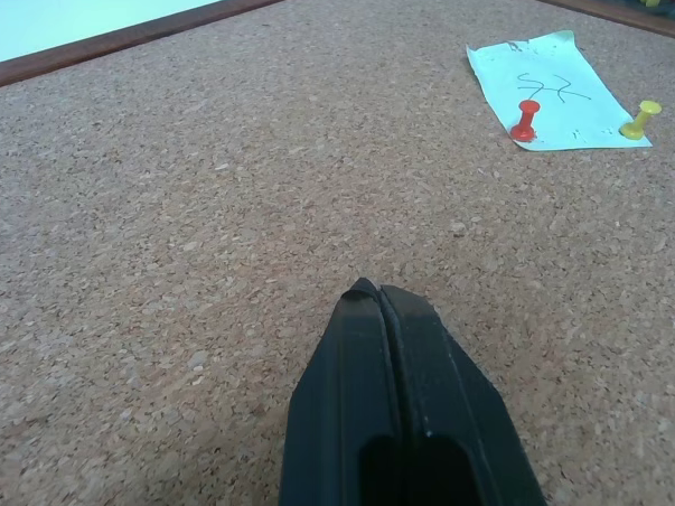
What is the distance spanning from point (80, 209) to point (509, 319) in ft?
0.408

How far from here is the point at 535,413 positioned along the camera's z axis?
0.091 metres

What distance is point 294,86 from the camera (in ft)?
0.602

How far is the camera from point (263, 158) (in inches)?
5.88

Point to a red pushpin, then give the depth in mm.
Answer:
(526, 118), 153 mm

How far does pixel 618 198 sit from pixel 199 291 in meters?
0.130

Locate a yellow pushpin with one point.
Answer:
(643, 118)

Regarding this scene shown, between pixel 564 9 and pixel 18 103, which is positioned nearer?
pixel 18 103

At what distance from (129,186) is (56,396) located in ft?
0.228

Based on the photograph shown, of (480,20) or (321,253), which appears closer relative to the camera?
(321,253)

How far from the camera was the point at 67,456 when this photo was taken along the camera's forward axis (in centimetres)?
8.4

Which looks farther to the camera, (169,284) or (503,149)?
(503,149)

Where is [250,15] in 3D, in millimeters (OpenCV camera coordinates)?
(-46, -126, 236)

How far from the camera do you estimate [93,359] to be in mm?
98

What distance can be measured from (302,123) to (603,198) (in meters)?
0.105

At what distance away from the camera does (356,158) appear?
150 mm

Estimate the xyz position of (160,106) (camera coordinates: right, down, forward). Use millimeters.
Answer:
(-68, -56, 171)

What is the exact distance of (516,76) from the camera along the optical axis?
0.632 ft

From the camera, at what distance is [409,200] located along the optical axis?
0.135m
